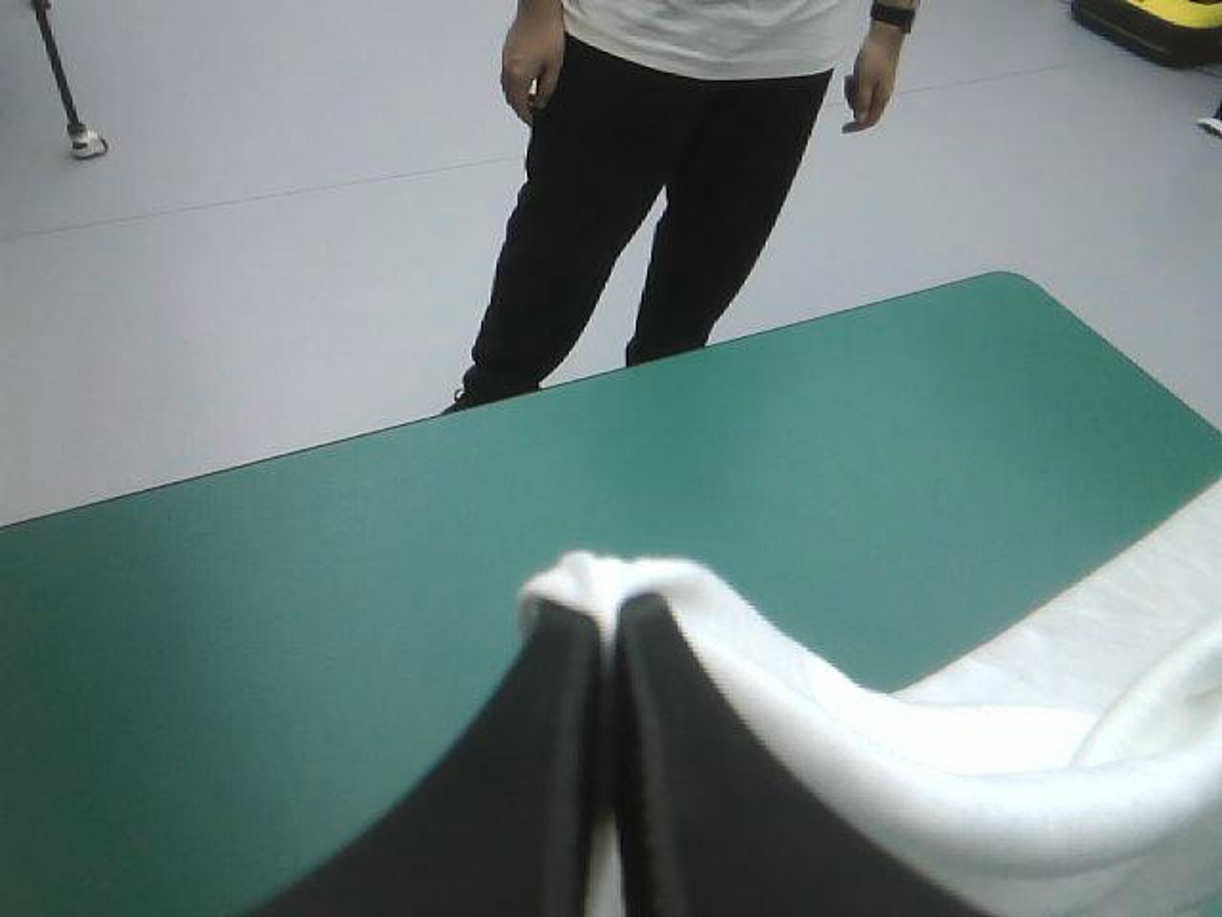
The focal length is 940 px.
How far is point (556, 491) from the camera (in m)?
0.675
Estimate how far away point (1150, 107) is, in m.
3.030
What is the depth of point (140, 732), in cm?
52.5
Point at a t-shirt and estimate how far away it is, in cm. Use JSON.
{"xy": [707, 39], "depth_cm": 111.9}
